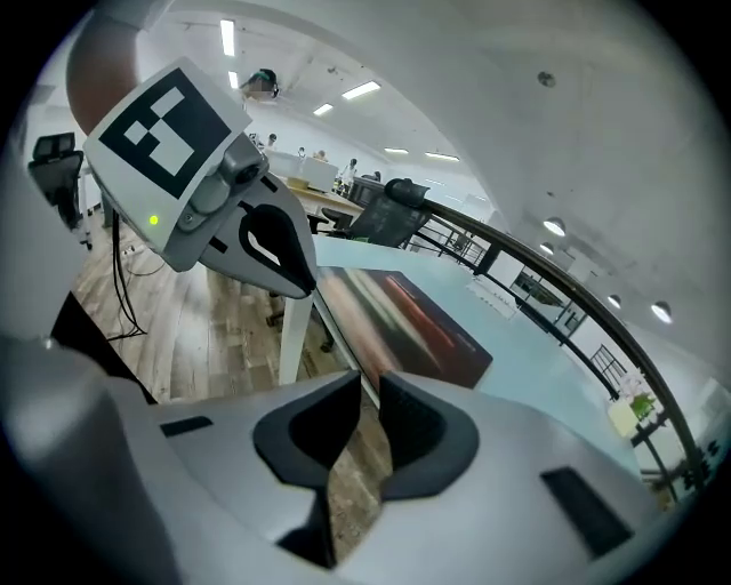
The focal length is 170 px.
Which has the larger depth value, the spot at pixel 231,367 or the white desk leg at 296,333? the spot at pixel 231,367
Give me the depth of the spot at pixel 393,309. approximately 22.3cm
How far are the spot at pixel 231,367 and the white desk leg at 296,333 from each other? approximately 58.1cm
What is the depth value of the spot at pixel 337,255? approximately 30.0cm
Between the spot at pixel 337,255 and the spot at pixel 242,344, how far is it? approximately 86.9cm
Which sits in front relative to the camera, the spot at pixel 495,366 or the spot at pixel 242,344? the spot at pixel 495,366
